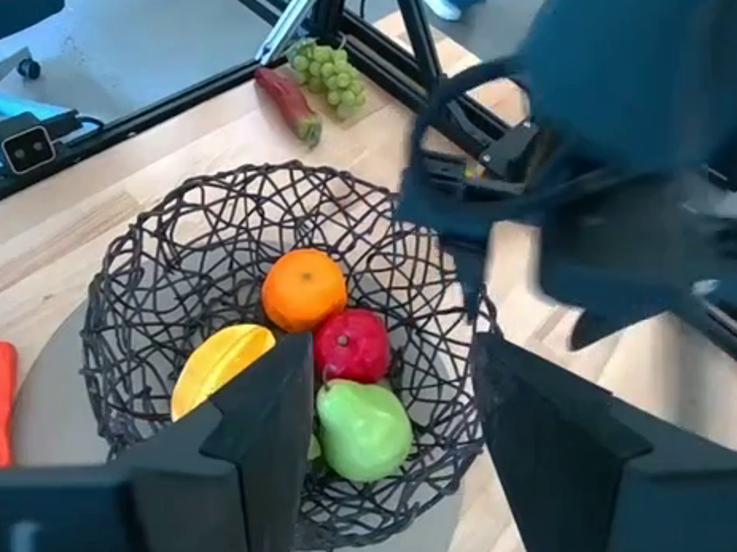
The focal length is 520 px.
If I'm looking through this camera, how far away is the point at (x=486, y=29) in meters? 2.376
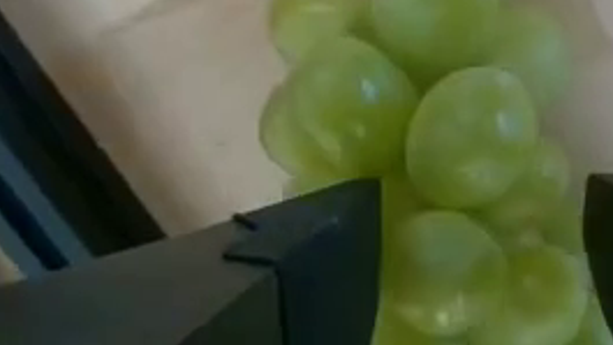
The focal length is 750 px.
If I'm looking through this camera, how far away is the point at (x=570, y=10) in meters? 0.128
